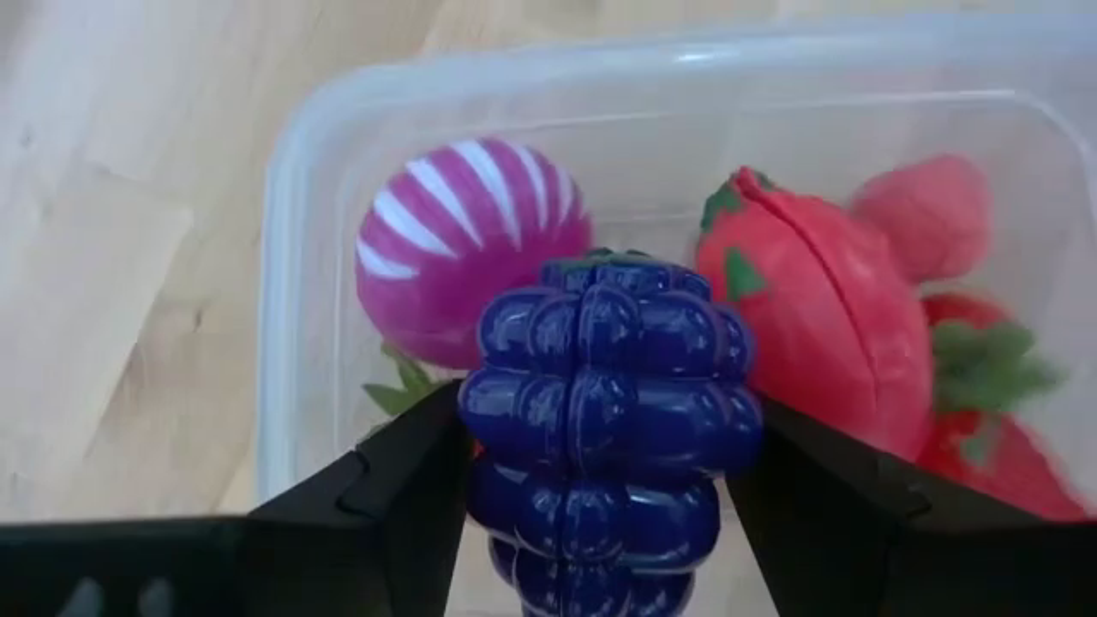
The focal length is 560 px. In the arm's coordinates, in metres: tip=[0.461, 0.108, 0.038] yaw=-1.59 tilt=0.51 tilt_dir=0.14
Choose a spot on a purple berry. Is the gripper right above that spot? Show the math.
Purple berry: at (604, 427)
Going straight down, the gripper lands at: (604, 410)
Gap right in the image: about 0.000 m
Gap up in the image: about -0.002 m
Image right, in the arm's axes = (cos(yaw), sin(yaw)) = (cos(-1.59), sin(-1.59)) = (-0.019, -1.000)
Image up, in the arm's axes = (-sin(yaw), cos(yaw)) = (1.000, -0.019)
Move = gap right * image right + gap up * image up = 0.000 * (-0.019, -1.000) + (-0.002) * (1.000, -0.019) = (-0.002, 0.000) m
Goal = tip + move = (0.461, 0.108) + (-0.002, 0.000) = (0.459, 0.108) m
Distance to move = sqrt((-0.002)^2 + 0.000^2) = 0.002 m
Lined up (within 0.02 m)? 0.002 < 0.02, so yes
